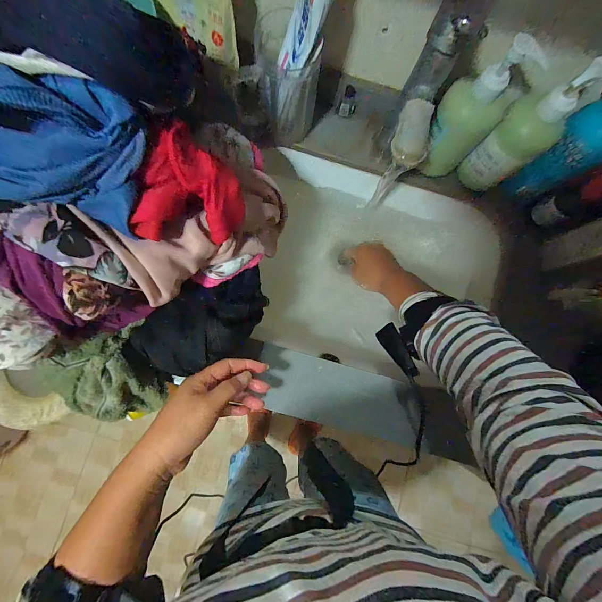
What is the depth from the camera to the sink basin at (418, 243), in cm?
51.0
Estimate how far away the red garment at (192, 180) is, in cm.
26.4
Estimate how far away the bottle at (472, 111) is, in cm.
37.0
